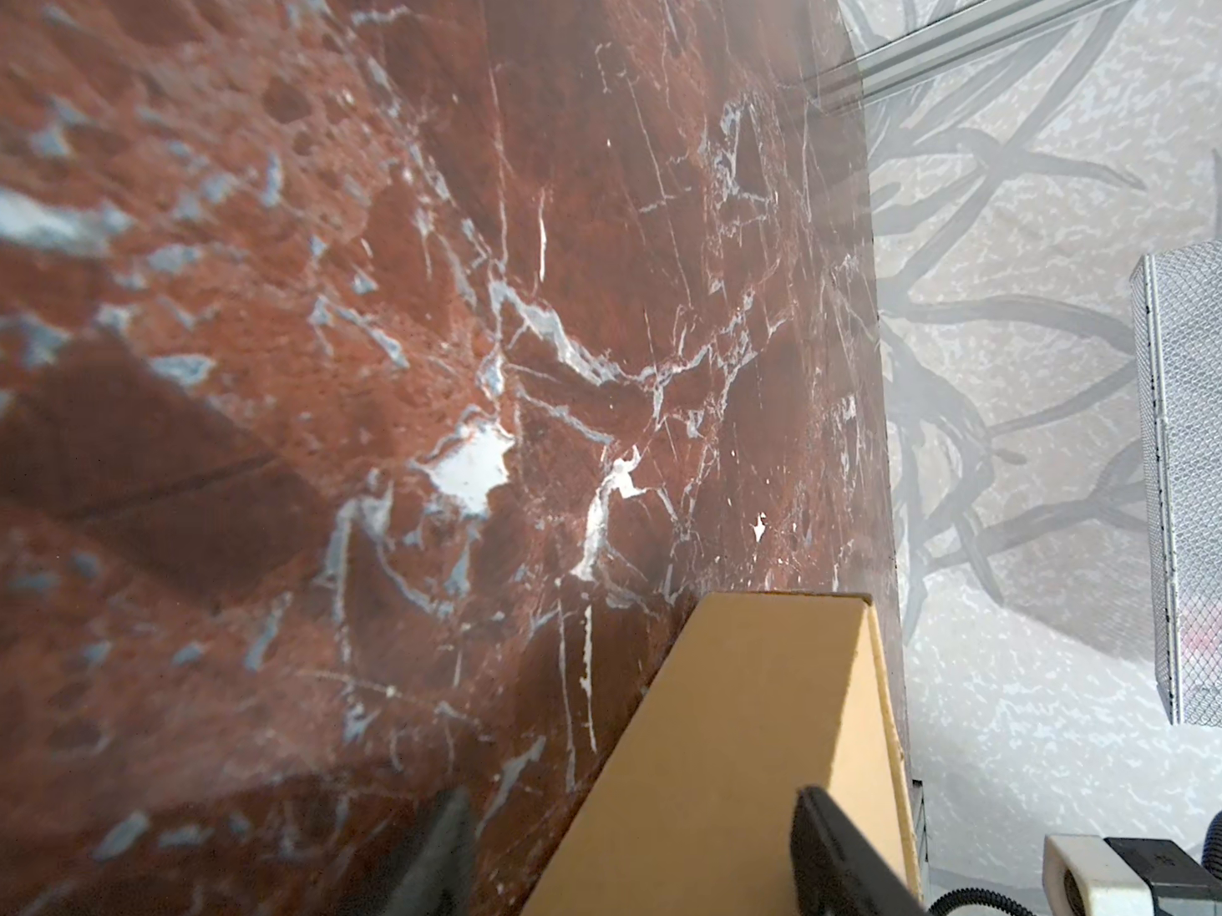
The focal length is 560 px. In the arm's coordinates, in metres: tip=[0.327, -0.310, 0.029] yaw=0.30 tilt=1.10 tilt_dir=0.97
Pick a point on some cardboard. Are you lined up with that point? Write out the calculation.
Cardboard: pixel (661, 909)
Going straight down, the gripper lands at: (506, 790)
Offset right in the picture ≈ 0.009 m
Offset up in the picture ≈ -0.015 m
Picture right, in the arm's axes = (cos(yaw), sin(yaw)) = (cos(0.30), sin(0.30)) = (0.955, 0.296)
Picture up, in the arm's axes = (-sin(yaw), cos(yaw)) = (-0.296, 0.955)
Move = offset right × picture right + offset up × picture up = 0.009 × (0.955, 0.296) + (-0.015) × (-0.296, 0.955) = (0.013, -0.012) m
Goal = tip + move = (0.327, -0.310) + (0.013, -0.012) = (0.340, -0.322) m
Length of the move = √(0.013² + (-0.012)²) = 0.018 m
Lined up (within 0.02 m)? 0.018 < 0.02, so yes
